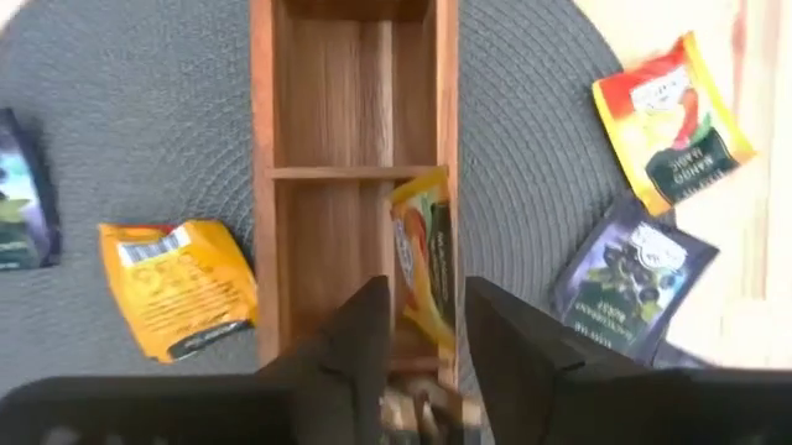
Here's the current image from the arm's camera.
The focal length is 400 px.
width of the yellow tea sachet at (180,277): 6.0 cm
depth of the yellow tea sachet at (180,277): 18.3 cm
